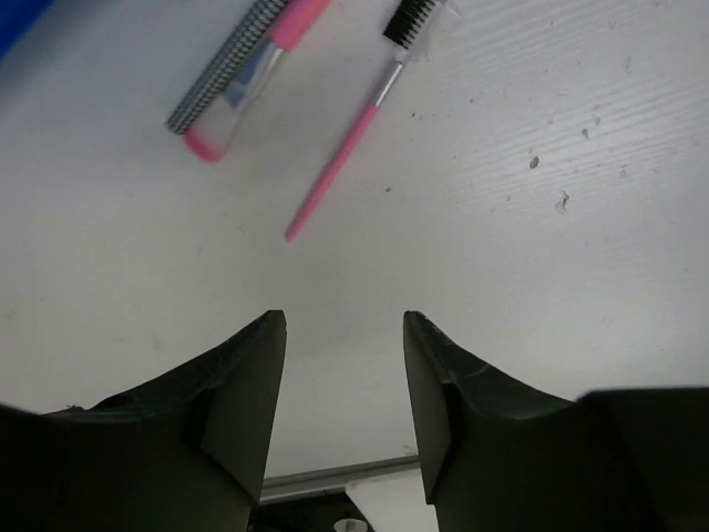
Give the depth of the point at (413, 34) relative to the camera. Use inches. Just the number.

6.9

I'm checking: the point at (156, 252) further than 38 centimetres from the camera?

nope

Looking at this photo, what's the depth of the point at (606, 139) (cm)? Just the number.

19.5

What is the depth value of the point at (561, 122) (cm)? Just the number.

19.3

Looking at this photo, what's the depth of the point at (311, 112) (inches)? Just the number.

7.8

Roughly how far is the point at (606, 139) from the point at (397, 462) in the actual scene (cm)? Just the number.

27.1

